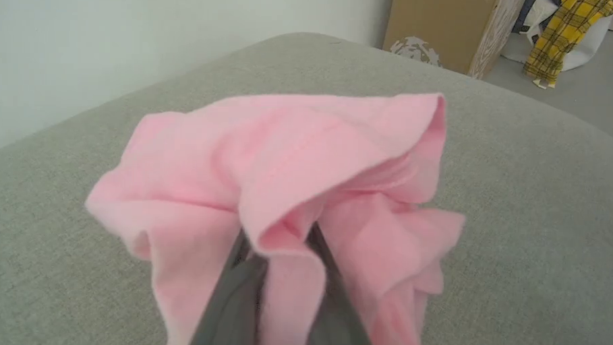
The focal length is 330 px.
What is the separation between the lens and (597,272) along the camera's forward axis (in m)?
0.215

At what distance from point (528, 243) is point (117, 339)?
25.2 centimetres

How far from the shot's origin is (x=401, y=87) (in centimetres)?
37.1

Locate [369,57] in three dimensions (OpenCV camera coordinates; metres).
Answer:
(0.082, -0.151, 0.436)

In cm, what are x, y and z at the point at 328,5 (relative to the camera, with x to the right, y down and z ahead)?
(4.8, -37.8, 74.3)

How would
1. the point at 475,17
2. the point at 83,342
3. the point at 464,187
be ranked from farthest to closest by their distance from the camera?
the point at 475,17 → the point at 464,187 → the point at 83,342

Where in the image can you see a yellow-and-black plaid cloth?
[566,1]

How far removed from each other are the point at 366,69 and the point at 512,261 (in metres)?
0.268

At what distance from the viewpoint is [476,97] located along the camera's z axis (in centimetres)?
36.1

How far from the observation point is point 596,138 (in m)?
0.316

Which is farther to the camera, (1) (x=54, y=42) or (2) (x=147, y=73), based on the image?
(2) (x=147, y=73)

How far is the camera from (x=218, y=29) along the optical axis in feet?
1.835

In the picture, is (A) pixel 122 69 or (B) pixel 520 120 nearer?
(B) pixel 520 120

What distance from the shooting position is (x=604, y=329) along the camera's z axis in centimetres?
18.9

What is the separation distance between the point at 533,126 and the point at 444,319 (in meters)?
0.232

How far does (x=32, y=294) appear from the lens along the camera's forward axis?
0.168 metres

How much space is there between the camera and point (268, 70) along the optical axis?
39.6cm

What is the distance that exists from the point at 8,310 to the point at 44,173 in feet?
0.397
